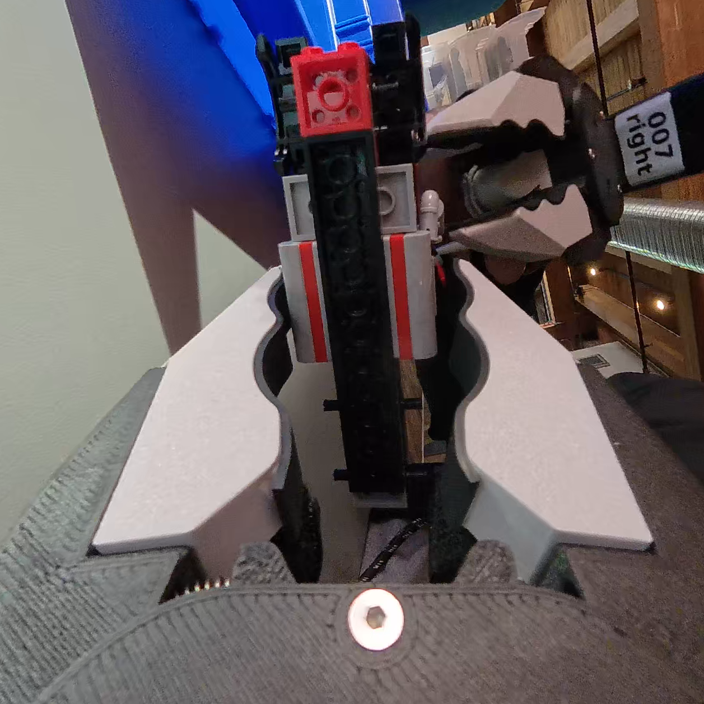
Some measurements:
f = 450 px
The estimated depth of the spot at (427, 689) from the camera is 0.048 m.
The camera sees the spot at (291, 493) at a depth of 0.077 m.
The scene depth at the spot at (125, 420) is 0.084 m.
The distance between the lens and the spot at (62, 255) is 0.110 m.
